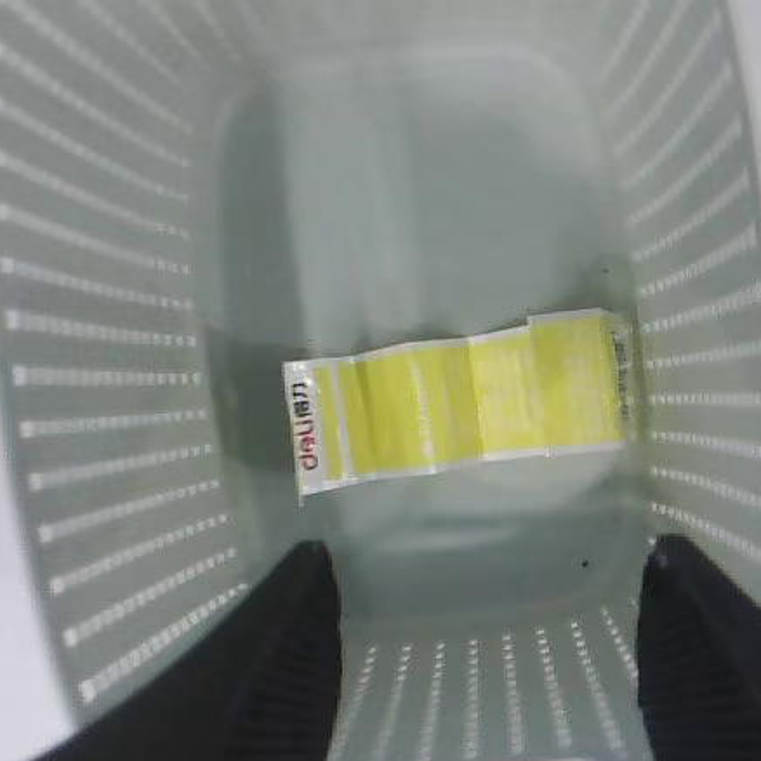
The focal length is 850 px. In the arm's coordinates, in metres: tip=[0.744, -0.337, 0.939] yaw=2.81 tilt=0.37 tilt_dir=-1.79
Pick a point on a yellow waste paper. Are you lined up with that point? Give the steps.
Yellow waste paper: pixel (463, 410)
Where the gripper would land: (495, 443)
Gap right in the image ≈ -0.009 m
Gap up in the image ≈ 0.010 m
Image right, in the arm's axes = (cos(yaw), sin(yaw)) = (cos(2.81), sin(2.81)) = (-0.946, 0.326)
Image up, in the arm's axes = (-sin(yaw), cos(yaw)) = (-0.326, -0.946)
Move = gap right · image right + gap up · image up = -0.009 · (-0.946, 0.326) + 0.010 · (-0.326, -0.946) = (0.005, -0.012) m
Target = tip + move = (0.744, -0.337) + (0.005, -0.012) = (0.749, -0.349) m
Distance to move = √(0.005² + (-0.012)²) = 0.013 m
Lined up (within 0.02 m)? 0.013 < 0.02, so yes
